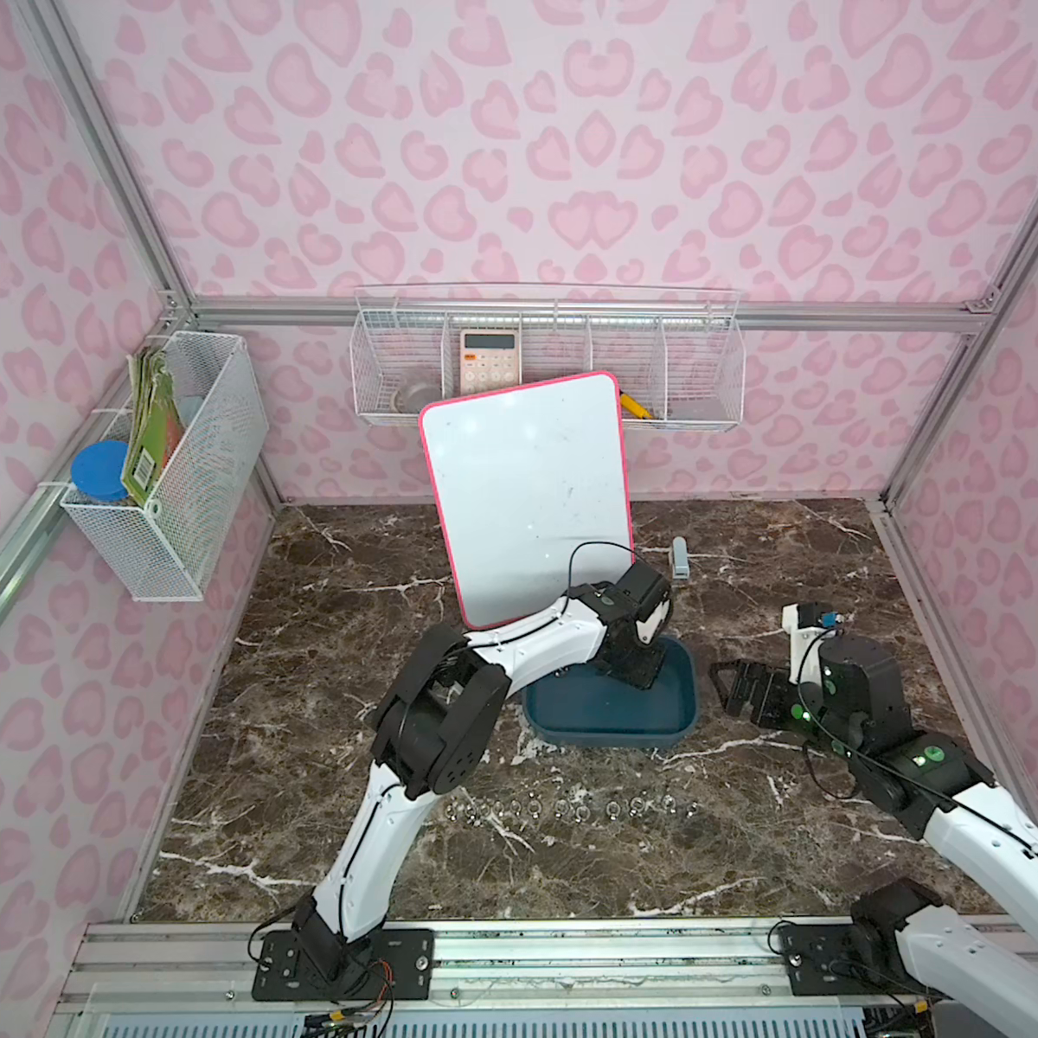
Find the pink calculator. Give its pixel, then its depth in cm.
(489, 358), 96.1 cm
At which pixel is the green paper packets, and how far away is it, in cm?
(165, 436), 74.7 cm
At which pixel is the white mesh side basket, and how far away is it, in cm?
(169, 547), 74.2 cm
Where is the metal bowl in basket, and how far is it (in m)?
(408, 399), 0.947 m
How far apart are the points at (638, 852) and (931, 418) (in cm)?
86.2
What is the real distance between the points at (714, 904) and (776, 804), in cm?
15.8
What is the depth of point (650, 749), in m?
0.918
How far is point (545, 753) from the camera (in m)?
0.917
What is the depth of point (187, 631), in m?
1.002
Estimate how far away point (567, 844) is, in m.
0.837
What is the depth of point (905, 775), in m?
0.547
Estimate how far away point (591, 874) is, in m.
0.816
